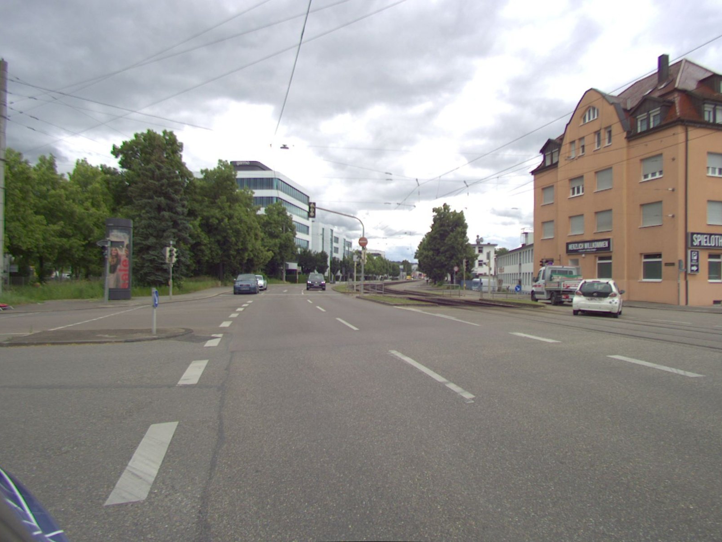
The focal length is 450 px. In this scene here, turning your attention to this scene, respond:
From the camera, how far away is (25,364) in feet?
24.5

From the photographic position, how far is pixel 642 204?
31.4 m

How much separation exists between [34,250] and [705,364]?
4992 cm

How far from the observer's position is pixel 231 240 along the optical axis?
4763 centimetres

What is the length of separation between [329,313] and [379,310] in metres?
1.76

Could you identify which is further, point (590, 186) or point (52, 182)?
point (52, 182)

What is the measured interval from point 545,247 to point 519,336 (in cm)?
3561

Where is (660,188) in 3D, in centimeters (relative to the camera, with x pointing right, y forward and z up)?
(2020, 2971, 541)

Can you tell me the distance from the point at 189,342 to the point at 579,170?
3625 centimetres

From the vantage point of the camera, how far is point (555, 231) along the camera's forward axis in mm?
40111

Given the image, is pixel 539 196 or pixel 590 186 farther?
pixel 539 196

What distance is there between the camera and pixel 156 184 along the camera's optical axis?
34569mm

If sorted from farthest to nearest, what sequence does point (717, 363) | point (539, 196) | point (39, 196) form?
1. point (39, 196)
2. point (539, 196)
3. point (717, 363)

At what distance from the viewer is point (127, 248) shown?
28041 millimetres

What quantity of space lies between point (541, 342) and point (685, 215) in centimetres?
2794

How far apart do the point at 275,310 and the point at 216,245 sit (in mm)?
33879

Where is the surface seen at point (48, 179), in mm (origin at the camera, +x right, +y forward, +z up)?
(-33139, 48768, 9391)

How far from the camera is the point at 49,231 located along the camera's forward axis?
145 ft

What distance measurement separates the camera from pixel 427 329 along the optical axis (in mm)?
10294

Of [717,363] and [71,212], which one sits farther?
[71,212]

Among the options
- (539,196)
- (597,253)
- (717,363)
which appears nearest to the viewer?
(717,363)

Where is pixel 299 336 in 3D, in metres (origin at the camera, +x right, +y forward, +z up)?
(-1.27, 9.46, -1.33)

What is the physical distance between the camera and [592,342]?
315 inches
